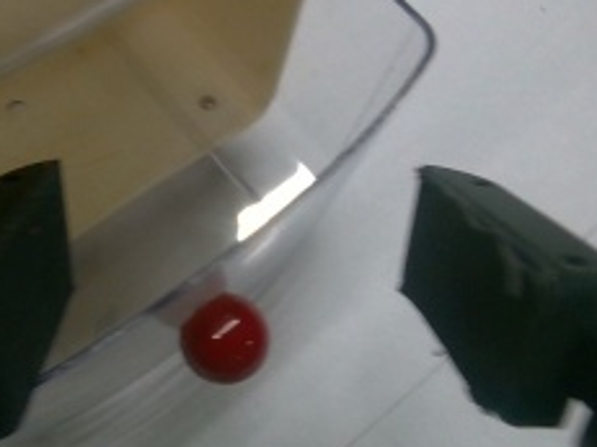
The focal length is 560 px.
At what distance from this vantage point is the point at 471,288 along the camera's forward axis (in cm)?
9.1

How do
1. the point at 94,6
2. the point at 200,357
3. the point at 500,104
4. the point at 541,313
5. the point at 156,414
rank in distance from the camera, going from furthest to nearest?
1. the point at 500,104
2. the point at 94,6
3. the point at 156,414
4. the point at 200,357
5. the point at 541,313

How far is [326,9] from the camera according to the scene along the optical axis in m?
0.214

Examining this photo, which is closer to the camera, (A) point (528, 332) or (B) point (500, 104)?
(A) point (528, 332)

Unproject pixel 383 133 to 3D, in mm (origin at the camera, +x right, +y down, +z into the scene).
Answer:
(27, -30, 198)

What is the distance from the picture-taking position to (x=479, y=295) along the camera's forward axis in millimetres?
89

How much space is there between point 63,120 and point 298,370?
99mm

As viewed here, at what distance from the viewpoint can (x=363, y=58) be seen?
0.208 metres

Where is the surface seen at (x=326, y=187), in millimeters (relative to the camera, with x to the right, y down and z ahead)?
(8, -11, 184)

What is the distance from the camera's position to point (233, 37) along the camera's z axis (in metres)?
0.157

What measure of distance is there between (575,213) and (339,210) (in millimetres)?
78

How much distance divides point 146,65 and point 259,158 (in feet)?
0.151

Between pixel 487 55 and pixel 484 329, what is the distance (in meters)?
0.157

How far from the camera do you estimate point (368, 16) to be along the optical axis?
0.709ft

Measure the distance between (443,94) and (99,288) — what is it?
135mm

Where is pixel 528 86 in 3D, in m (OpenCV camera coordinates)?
(0.080, -0.048, 0.218)

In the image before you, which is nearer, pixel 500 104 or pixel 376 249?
pixel 376 249

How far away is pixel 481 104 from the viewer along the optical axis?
21.1cm

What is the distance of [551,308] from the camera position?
77 mm

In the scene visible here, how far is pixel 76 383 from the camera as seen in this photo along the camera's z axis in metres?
0.146

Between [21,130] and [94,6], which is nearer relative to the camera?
[21,130]

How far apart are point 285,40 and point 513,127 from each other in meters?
0.103

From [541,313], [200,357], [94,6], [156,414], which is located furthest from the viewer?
[94,6]
